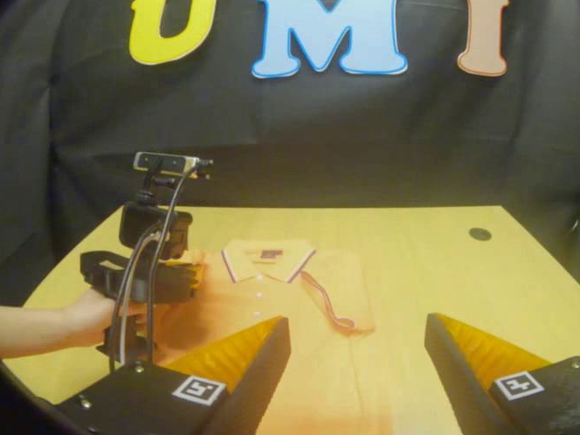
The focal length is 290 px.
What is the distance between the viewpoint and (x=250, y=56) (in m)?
0.533

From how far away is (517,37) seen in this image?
36.3 cm

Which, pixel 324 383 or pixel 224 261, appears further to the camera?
pixel 224 261

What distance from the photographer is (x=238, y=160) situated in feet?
2.142

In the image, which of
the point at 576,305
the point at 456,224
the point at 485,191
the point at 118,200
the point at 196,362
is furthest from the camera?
the point at 118,200

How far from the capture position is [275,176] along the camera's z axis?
660 mm

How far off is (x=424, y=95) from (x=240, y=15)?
0.493m

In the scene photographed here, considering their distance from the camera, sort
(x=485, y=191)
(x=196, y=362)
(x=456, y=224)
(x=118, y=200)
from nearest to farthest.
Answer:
(x=196, y=362), (x=456, y=224), (x=485, y=191), (x=118, y=200)

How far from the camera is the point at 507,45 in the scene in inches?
15.16

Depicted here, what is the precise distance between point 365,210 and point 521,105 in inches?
20.34

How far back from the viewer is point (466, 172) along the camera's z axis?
579mm

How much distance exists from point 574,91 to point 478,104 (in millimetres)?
347

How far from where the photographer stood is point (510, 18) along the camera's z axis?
34.0 cm

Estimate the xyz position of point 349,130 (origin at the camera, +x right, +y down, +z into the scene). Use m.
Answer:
(0.127, -0.219, 0.580)

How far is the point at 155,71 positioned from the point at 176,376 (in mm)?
760

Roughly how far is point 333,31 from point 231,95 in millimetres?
281

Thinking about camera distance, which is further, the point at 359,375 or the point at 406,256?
the point at 406,256

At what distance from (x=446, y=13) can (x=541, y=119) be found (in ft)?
1.291

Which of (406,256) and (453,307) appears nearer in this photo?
(453,307)

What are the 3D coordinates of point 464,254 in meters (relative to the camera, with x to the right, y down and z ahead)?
(0.317, 0.085, 0.439)

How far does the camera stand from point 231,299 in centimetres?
40.9

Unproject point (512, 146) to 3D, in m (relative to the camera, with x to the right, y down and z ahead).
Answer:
(0.550, -0.203, 0.515)

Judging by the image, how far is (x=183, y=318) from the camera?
37.0 centimetres
